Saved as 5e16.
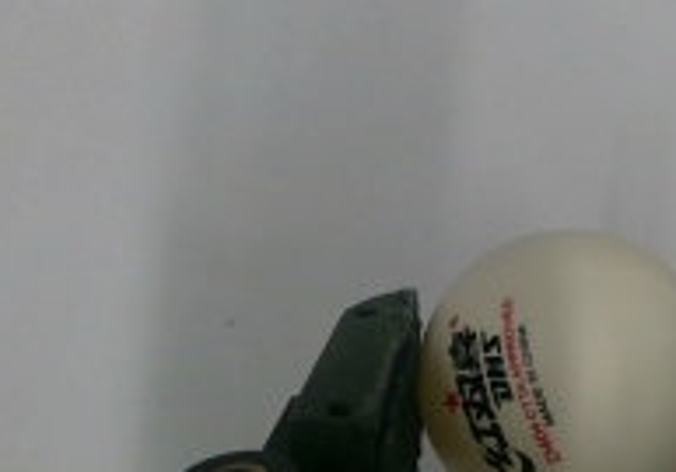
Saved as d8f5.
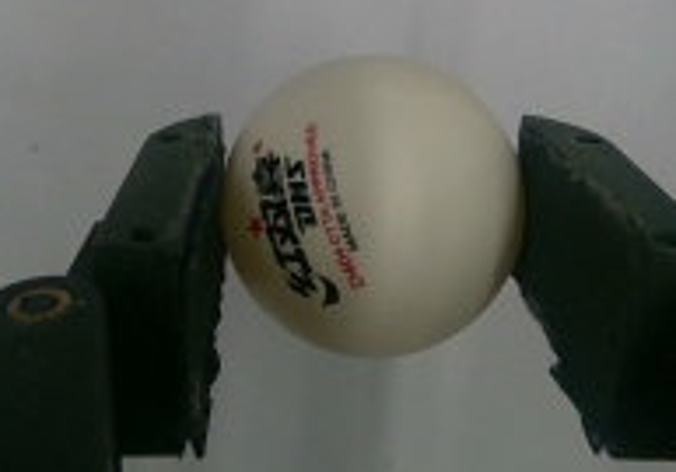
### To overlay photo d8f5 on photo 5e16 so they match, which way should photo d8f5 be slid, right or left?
Right

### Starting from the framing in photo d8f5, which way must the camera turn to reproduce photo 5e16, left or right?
Left

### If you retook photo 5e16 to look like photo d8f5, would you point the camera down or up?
Down

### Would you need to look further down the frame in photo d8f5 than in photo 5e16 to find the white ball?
No

